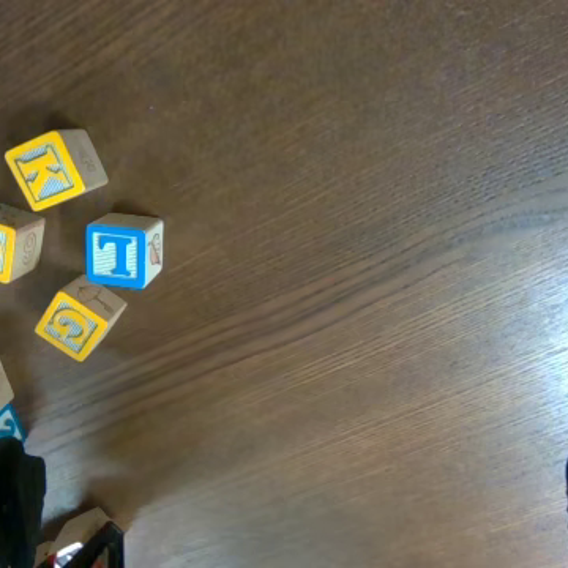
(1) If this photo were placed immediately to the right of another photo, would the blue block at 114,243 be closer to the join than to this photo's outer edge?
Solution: yes
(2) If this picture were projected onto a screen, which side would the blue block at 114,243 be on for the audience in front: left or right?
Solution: left
